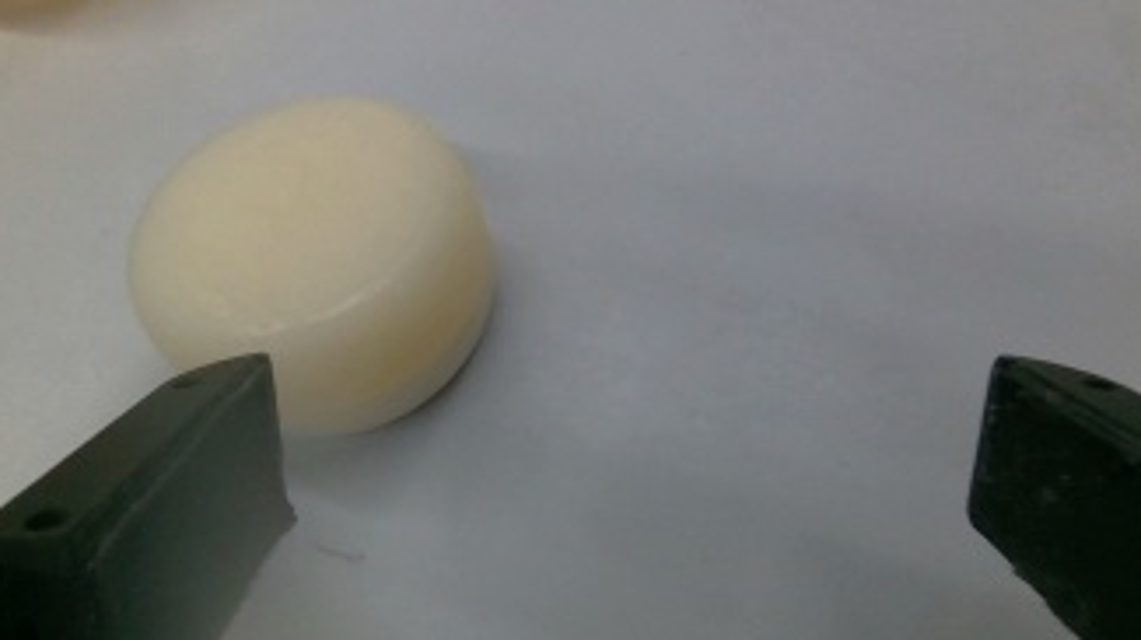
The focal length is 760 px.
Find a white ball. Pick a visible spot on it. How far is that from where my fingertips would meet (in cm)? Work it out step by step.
Where the fingertips would meet: pixel (615, 379), depth ~ 11.2 cm
White ball: pixel (313, 257), depth ~ 13.2 cm
Ahead = object depth - fingertip depth = 13.2 - 11.2 = 2.0 cm
Right of the fingertips ~ -5.1 cm
Down from the fingertips ~ -2.0 cm
Total distance = sqrt(ahead**2 + right**2 + down**2) = sqrt(2.0**2 + (-5.1)**2 + (-2.0)**2) = 5.8 cm
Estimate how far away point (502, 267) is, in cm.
17.2
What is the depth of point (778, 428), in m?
0.144
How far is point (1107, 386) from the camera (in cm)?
8.1
